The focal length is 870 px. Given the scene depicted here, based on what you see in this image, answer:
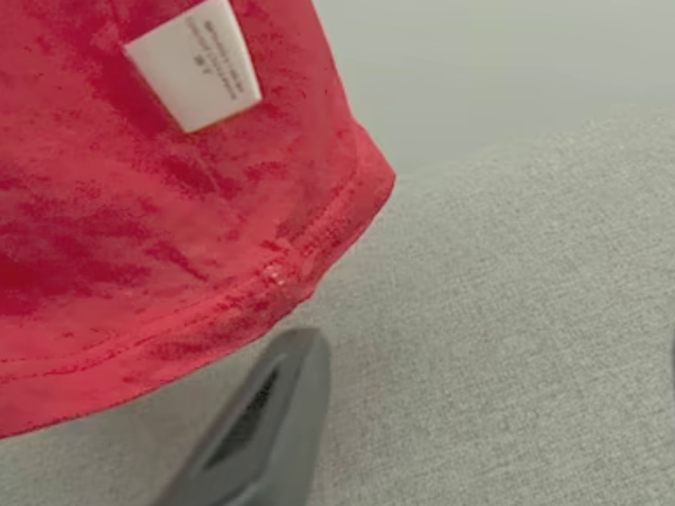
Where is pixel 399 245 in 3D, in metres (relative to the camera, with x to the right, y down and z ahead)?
(0.031, -0.003, 0.424)

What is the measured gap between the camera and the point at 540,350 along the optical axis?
0.314 metres

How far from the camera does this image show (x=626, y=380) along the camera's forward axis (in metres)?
0.287

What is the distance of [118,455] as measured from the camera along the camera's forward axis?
1.108 feet

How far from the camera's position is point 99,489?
0.322m

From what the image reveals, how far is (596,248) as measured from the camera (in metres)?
0.366

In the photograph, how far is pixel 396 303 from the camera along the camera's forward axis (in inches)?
14.71

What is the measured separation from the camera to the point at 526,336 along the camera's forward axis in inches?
12.79

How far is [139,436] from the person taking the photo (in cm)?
34.3

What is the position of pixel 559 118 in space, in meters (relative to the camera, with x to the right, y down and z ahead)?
(0.216, -0.130, 0.824)

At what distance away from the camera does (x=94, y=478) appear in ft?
1.079

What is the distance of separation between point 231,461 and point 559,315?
0.857 ft

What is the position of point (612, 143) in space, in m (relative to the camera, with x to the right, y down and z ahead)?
(0.155, -0.062, 0.474)
